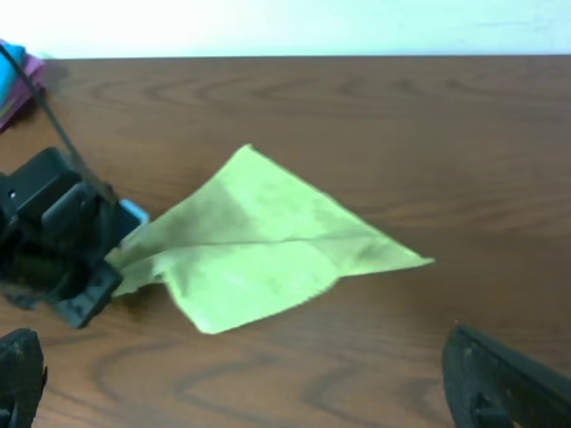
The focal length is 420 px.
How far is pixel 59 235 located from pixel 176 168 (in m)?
0.308

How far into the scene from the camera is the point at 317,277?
18.88 inches

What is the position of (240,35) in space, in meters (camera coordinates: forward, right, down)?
(0.730, -0.081, -0.320)

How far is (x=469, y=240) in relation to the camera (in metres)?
0.514

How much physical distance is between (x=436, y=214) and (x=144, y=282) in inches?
14.54

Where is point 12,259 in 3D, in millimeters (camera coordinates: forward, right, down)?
(296, -211, 36)

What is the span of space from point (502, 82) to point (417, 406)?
50.6 centimetres

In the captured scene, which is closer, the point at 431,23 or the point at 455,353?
the point at 455,353

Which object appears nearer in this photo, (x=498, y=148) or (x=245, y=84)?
(x=498, y=148)

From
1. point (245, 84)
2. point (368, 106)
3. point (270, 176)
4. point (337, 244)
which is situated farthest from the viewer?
point (245, 84)

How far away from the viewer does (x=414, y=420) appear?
0.407 meters

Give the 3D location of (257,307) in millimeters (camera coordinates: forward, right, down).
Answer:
(472, -33, 106)

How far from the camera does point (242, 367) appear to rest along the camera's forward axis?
439 millimetres

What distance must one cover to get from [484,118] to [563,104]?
0.112 m

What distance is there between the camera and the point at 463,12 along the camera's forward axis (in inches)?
26.55

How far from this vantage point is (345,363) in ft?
1.438

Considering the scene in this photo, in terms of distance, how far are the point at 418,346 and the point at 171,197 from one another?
0.361 metres

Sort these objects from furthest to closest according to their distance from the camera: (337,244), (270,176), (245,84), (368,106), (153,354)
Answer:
1. (245,84)
2. (368,106)
3. (270,176)
4. (337,244)
5. (153,354)

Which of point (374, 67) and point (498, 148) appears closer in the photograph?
point (498, 148)

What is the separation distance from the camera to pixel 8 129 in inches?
26.88

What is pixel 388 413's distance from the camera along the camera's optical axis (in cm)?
41.1

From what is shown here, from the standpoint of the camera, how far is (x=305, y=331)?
459 mm

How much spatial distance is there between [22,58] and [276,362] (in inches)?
26.41
